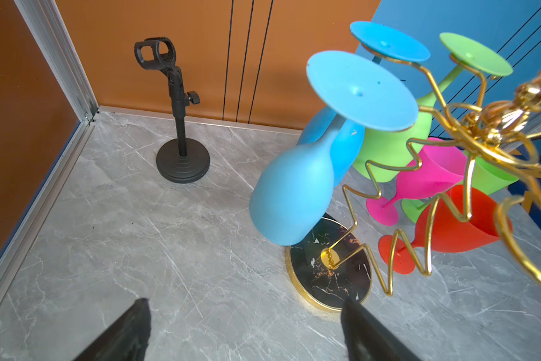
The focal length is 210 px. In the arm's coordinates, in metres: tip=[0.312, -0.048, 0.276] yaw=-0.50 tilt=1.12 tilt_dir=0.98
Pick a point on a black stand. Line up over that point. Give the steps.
Black stand: at (181, 132)
Where the gripper would land: (217, 345)
Gap right in the image: about -0.096 m
Gap up in the image: about 0.304 m
Image right, in the arm's axes = (cos(yaw), sin(yaw)) = (cos(-0.50), sin(-0.50)) = (0.878, -0.479)
Image up, in the arm's axes = (-sin(yaw), cos(yaw)) = (0.479, 0.878)
Move = gap right * image right + gap up * image up = -0.096 * (0.878, -0.479) + 0.304 * (0.479, 0.878) = (0.061, 0.313) m
New position = tip + move = (0.312, -0.048) + (0.061, 0.313) = (0.373, 0.265) m
Length of the move = sqrt(0.061^2 + 0.313^2) = 0.319 m
Lined up to begin with (within 0.02 m)? 0.319 >= 0.02, so no
